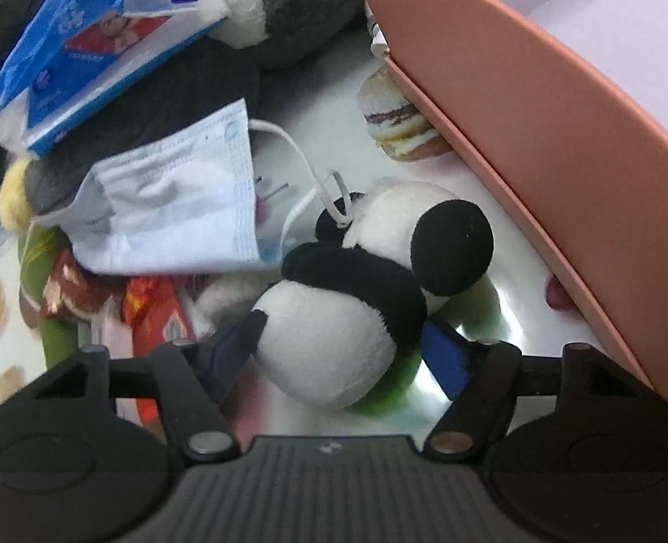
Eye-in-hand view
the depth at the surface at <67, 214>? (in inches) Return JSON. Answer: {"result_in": 8.0}
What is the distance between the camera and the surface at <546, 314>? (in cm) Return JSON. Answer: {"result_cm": 16.3}
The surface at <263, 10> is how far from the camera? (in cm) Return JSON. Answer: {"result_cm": 19.1}
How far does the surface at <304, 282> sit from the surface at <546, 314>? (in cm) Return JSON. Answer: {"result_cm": 10.8}
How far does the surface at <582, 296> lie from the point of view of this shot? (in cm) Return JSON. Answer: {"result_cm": 14.0}
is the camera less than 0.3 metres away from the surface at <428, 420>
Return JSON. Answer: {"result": true}
